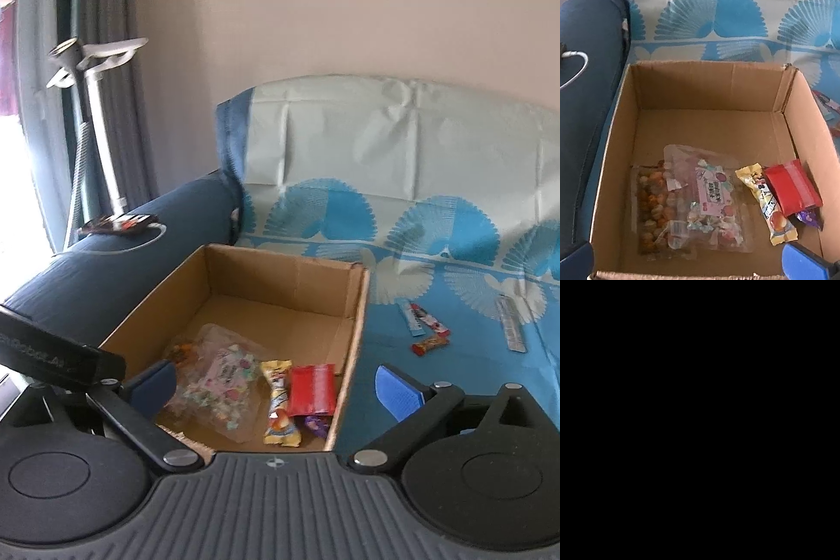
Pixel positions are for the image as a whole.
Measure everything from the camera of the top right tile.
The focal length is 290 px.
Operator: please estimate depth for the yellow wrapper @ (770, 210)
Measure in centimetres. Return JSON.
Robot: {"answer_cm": 36.6}
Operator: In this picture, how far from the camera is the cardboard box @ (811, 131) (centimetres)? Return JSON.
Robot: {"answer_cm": 41.6}
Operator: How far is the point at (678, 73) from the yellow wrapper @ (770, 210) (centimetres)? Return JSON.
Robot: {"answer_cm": 26.1}
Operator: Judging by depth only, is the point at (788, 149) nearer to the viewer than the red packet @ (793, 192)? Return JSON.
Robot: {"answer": false}
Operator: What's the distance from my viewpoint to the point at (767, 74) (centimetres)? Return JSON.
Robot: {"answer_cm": 47.1}
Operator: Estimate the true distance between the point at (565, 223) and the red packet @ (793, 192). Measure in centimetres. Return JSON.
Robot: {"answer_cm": 30.7}
